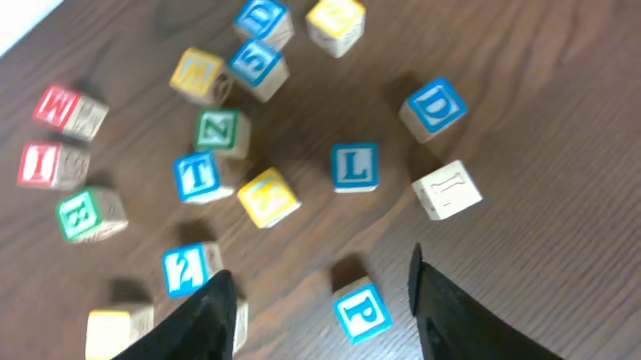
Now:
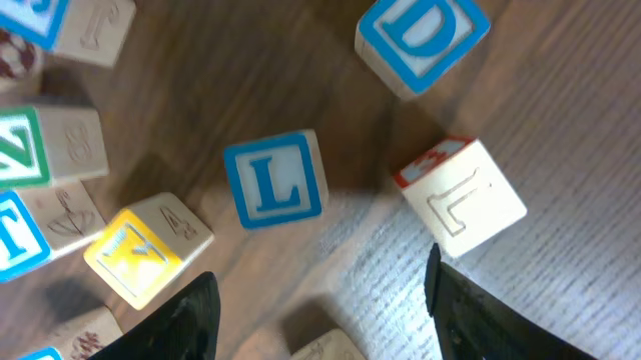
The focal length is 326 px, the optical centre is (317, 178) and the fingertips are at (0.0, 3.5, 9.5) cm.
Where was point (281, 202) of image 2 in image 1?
[357, 175]
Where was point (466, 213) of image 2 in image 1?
[451, 195]
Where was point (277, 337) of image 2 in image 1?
[326, 279]
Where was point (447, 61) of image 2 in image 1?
[446, 121]
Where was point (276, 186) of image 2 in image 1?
[355, 167]
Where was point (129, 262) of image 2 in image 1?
[265, 197]
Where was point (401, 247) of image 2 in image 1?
[412, 227]
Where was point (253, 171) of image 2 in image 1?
[345, 158]
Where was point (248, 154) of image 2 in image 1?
[344, 149]
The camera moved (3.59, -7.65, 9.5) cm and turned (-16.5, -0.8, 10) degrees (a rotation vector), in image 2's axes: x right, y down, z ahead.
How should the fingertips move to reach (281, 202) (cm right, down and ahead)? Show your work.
Same point in image 1: (357, 175)
Lens distortion: small
Corrected for the turn = (357, 175) rotated by (16.5, 0.8, -10) degrees = (354, 71)
Disparity in y = 71 − 202 = -131 px
Pixels from centre = 71 − 178 = -107 px
Depth = (focal length × move down − pixels from centre × move ahead) / disparity = (326 × (-7.65) − (-107) × 9.5) / (-131) = (-2493.9 − (-1016.5)) / (-131) = -1477.4 / (-131) = 11.3 cm
Right of the camera = (x − centre x) × depth / focal length = (281 − 317) × 11.3 / 326 = -1.2 cm
Down from the camera = (y − centre y) × depth / focal length = (202 − 178) × 11.3 / 326 = 0.8 cm
Offset = (right, down, depth) − fingertips = (-1.2, 0.8, 11.3) − (0.0, 3.5, 9.5) = (-1.2, -2.7, 1.8) cm
Would closing now pinch that exact spot? no
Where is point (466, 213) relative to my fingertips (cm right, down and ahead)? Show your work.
Same point in image 1: (451, 195)
Lens distortion: small
Corrected for the turn = (451, 195) rotated by (16.5, 0.8, -10) degrees = (454, 74)
Disparity in y = 74 − 213 = -139 px
Pixels from centre = 74 − 178 = -104 px
Depth = (focal length × move down − pixels from centre × move ahead) / disparity = (326 × (-7.65) − (-104) × 9.5) / (-139) = (-2493.9 − (-988)) / (-139) = -1505.9 / (-139) = 10.8 cm
Right of the camera = (x − centre x) × depth / focal length = (466 − 317) × 10.8 / 326 = 4.9 cm
Down from the camera = (y − centre y) × depth / focal length = (213 − 178) × 10.8 / 326 = 1.2 cm
Offset = (right, down, depth) − fingertips = (4.9, 1.2, 10.8) − (0.0, 3.5, 9.5) = (4.9, -2.3, 1.3) cm
Would closing now pinch that exact spot? no
